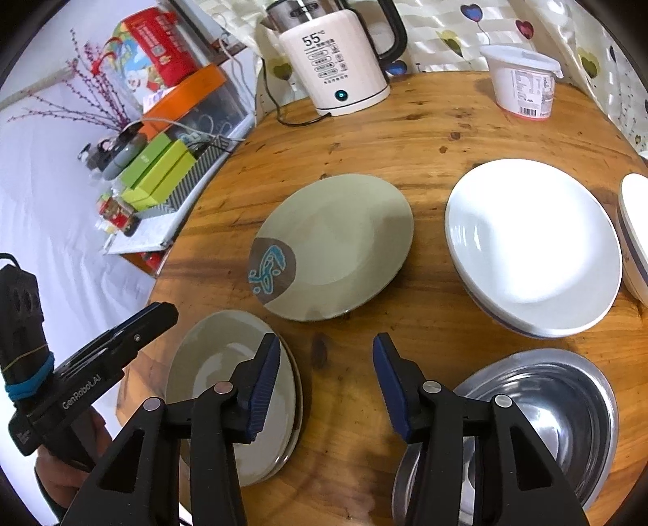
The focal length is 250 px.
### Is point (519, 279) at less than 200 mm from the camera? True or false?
true

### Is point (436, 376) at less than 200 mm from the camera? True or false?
true

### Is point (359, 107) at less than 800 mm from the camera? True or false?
true

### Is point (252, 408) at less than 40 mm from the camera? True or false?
false

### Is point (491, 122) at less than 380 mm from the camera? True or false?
true

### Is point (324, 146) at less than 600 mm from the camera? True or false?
true

